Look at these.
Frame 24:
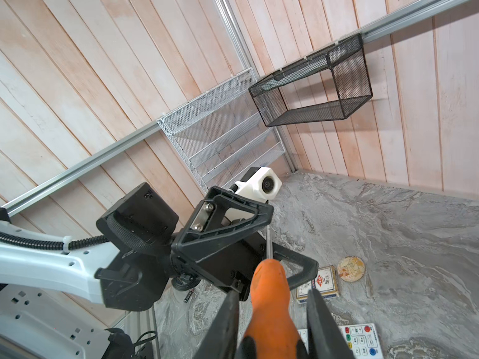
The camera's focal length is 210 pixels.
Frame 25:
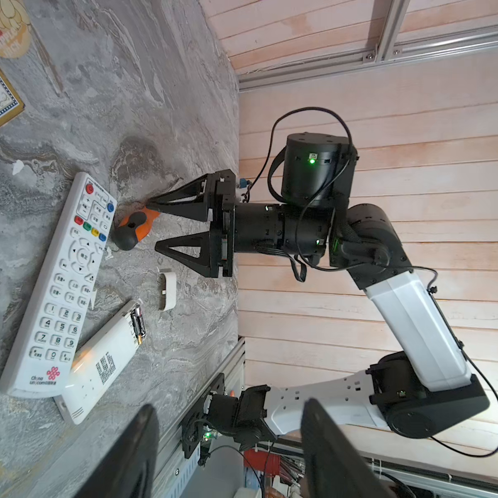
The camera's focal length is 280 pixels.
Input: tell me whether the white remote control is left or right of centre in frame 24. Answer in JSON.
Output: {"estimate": "right"}
